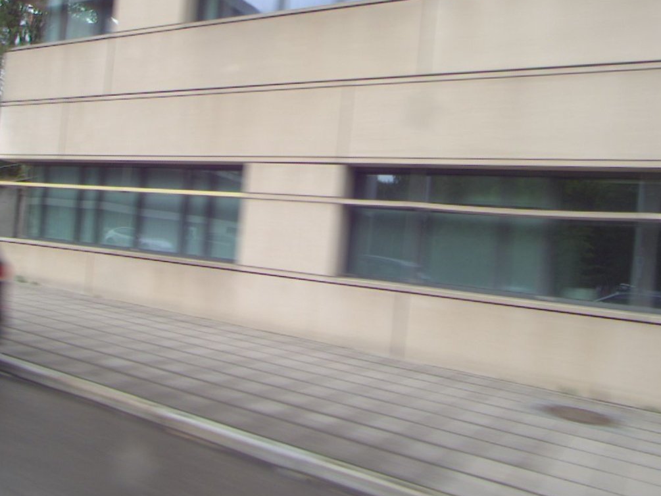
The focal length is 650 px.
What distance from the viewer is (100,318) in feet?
34.8

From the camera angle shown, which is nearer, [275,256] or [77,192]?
[275,256]

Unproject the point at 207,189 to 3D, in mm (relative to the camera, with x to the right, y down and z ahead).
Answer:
(-2325, -1072, 12066)

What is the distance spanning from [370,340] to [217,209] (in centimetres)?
411

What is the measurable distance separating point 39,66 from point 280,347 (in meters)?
8.60

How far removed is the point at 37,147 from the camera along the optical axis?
44.5ft

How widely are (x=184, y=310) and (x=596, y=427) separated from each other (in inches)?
273

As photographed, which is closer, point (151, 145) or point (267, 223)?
point (267, 223)

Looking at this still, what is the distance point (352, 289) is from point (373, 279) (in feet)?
2.13

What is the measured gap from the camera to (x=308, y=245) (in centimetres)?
1040

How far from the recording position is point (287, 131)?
35.1ft

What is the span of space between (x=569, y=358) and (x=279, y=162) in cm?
519

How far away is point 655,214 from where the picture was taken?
8.78 m

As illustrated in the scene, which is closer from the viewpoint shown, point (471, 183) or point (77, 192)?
point (471, 183)

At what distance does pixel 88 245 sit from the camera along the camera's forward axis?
1370 centimetres

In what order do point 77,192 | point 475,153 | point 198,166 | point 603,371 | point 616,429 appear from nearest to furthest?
point 616,429
point 603,371
point 475,153
point 198,166
point 77,192

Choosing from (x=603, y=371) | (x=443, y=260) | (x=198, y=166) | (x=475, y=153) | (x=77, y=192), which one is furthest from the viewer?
(x=77, y=192)

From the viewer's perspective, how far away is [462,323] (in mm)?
9238

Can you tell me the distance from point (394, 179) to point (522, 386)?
3.58 metres

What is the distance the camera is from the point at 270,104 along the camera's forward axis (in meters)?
10.9

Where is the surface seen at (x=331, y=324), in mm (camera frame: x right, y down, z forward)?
(4, 1145, 10148)

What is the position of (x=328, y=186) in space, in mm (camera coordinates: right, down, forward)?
(-45, -936, 10297)

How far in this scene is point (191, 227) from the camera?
12377 mm
